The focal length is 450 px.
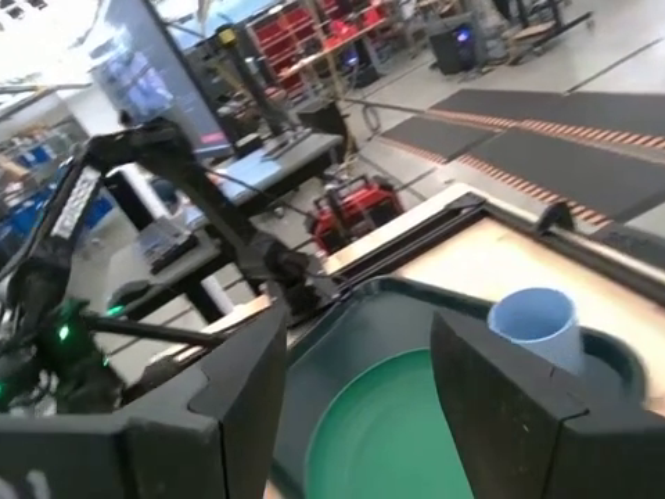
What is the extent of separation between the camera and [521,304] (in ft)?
1.62

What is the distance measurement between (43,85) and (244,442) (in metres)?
5.07

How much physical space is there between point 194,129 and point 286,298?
1.724 feet

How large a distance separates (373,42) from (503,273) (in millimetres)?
5006

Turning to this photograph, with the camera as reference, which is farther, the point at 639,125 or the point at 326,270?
the point at 639,125

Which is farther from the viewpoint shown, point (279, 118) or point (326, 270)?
point (279, 118)

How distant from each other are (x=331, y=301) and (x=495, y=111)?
3393mm

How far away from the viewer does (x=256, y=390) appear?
0.07 meters

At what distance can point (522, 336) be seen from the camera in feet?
1.64

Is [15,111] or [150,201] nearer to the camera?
[150,201]

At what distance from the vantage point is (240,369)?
7.2 cm

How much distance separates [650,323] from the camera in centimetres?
50.2

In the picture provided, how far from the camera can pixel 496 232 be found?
0.78m

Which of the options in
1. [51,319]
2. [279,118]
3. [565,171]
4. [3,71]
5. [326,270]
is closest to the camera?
[51,319]

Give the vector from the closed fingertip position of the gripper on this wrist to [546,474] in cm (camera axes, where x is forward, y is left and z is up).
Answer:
(-4.8, -2.2, -1.2)

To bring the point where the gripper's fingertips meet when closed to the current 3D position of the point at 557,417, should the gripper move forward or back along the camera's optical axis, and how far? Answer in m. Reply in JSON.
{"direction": "back", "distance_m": 0.050}

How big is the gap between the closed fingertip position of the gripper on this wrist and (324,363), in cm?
60.5

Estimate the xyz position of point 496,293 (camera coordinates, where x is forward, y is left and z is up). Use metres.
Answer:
(0.652, -0.236, -0.063)

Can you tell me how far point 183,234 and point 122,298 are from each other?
0.849ft

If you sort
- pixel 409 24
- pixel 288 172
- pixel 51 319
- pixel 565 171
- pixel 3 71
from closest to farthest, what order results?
pixel 51 319
pixel 288 172
pixel 565 171
pixel 3 71
pixel 409 24

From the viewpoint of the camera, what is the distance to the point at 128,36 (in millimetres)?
1005

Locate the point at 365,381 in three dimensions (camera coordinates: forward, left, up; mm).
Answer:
(573, -41, -169)

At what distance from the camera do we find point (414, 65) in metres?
5.52

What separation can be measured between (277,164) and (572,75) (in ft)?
10.65

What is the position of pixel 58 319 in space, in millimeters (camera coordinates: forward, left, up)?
(495, 311, -80)

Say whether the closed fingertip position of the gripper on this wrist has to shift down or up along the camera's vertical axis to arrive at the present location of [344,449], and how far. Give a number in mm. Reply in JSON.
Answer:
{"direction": "down", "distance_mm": 215}

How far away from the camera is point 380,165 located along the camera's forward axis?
3.85 meters
